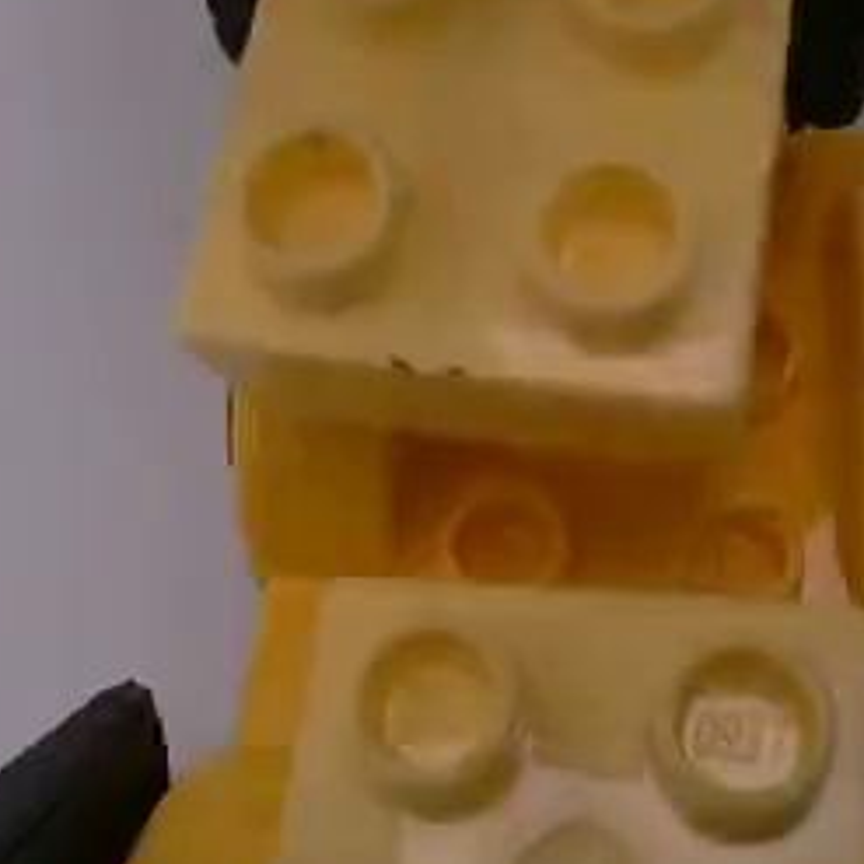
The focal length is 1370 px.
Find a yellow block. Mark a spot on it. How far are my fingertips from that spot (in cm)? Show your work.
Where the fingertips would meet: at (596, 750), depth ≈ 9.5 cm
Yellow block: at (494, 190), depth ≈ 7.5 cm
Ahead = object depth − fingertip depth = 7.5 − 9.5 = -2.0 cm
Right of the fingertips ≈ -0.6 cm
Down from the fingertips ≈ -3.8 cm
Distance = √(ahead² + right² + down²) = √((-2.0)² + (-0.6)² + (-3.8)²) = 4.3 cm
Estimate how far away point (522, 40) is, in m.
0.079
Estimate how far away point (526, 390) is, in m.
0.075
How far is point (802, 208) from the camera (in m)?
0.104
